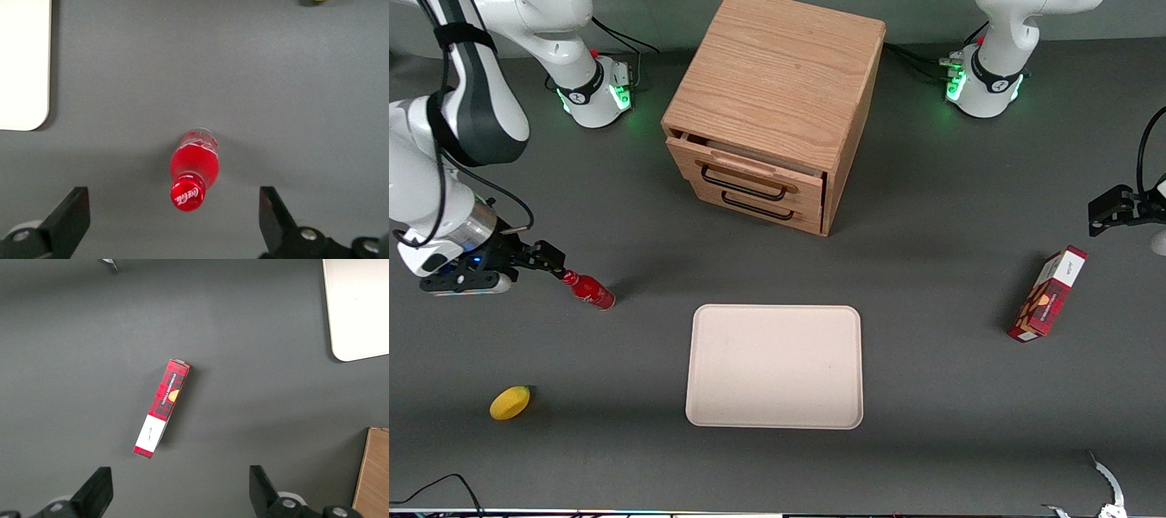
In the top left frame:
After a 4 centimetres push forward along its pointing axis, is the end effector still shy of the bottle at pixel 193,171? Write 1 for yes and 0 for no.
1

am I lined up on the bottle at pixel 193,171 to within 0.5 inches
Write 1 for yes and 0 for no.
0

